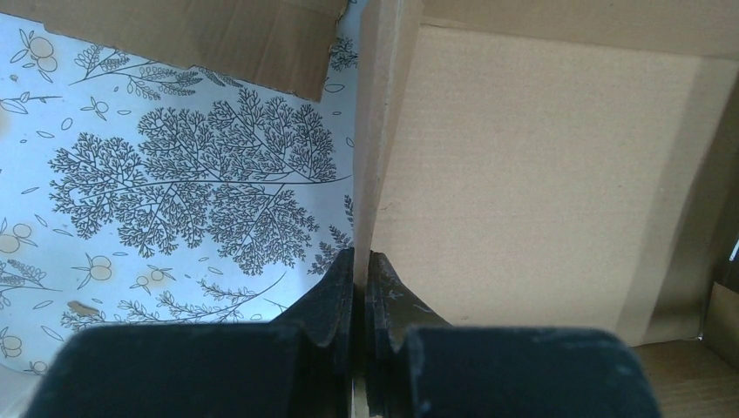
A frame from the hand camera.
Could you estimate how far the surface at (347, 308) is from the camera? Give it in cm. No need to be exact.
9 cm.
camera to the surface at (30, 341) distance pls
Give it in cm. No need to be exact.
22 cm.
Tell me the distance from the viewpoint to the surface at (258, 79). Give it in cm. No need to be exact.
17 cm.
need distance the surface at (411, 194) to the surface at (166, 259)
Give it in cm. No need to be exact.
15 cm.
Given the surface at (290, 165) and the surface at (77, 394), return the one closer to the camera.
The surface at (77, 394).
